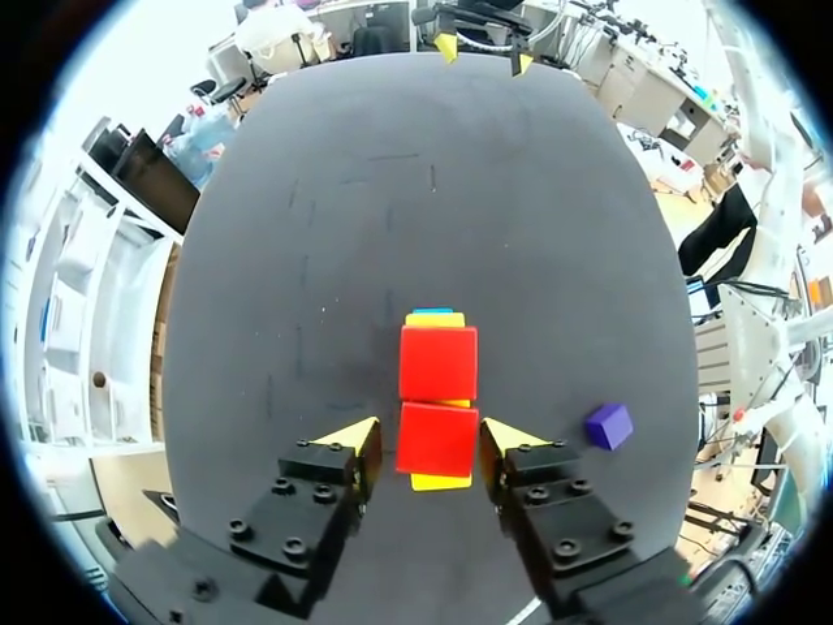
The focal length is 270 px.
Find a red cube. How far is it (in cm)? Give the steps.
Location: (437, 357)
Edges: (400, 363), (477, 363)
Apparent size = 477 - 400 = 77 px
Actual size ≈ 3.1 cm
Depth = focal length * actual size / apparent size = 270 * 3.1 / 77 = 10.9 cm
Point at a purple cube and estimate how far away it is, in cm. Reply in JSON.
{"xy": [608, 426], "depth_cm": 18.3}
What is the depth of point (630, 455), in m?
0.202
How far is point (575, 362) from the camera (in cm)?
22.6
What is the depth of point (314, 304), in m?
0.237
